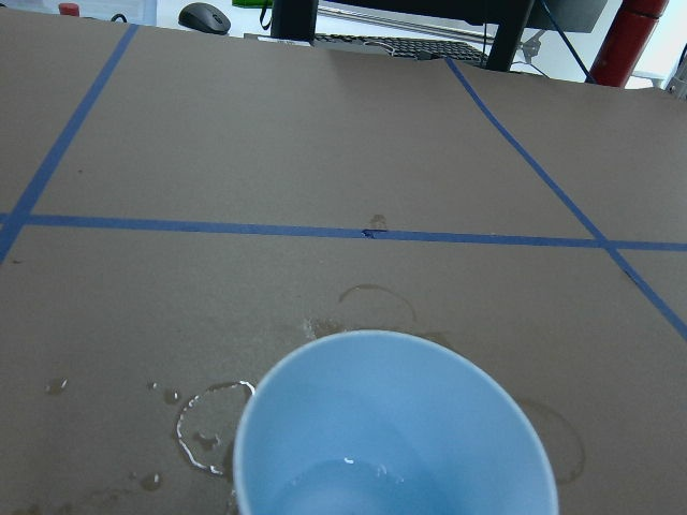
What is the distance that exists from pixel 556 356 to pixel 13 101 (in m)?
0.437

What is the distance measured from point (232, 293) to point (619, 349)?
0.224 m

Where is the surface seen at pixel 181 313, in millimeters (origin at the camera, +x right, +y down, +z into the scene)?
(-82, 29, 250)

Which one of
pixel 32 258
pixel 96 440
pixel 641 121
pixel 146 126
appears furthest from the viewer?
pixel 641 121

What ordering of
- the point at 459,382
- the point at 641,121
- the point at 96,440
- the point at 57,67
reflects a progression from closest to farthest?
1. the point at 459,382
2. the point at 96,440
3. the point at 57,67
4. the point at 641,121

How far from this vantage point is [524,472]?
12.6 cm

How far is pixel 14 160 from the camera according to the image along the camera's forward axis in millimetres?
329

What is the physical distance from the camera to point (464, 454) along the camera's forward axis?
0.482 feet

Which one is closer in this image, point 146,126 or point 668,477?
point 668,477

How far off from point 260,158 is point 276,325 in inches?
6.92

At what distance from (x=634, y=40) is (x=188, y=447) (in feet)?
2.843

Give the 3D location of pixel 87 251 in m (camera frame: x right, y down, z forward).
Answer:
(-0.142, -0.002, 0.274)

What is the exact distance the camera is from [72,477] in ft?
0.593

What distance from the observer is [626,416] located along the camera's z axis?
0.817 ft

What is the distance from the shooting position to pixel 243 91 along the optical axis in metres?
0.483

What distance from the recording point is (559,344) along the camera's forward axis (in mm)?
282

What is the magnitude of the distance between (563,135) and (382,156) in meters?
0.239

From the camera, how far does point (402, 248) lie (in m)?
0.326

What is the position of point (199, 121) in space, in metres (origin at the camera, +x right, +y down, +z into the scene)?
(-0.122, -0.113, 0.417)

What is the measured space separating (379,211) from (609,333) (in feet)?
0.544

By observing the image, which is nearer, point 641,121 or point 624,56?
point 641,121

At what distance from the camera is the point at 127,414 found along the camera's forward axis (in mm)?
204
